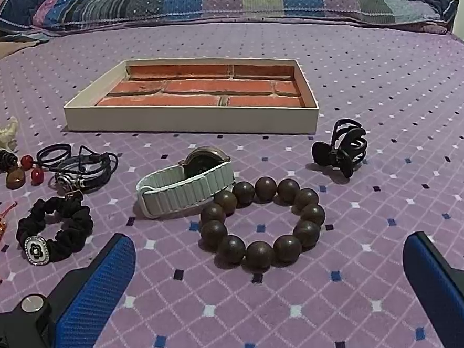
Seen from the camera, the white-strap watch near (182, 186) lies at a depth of 24 cm.
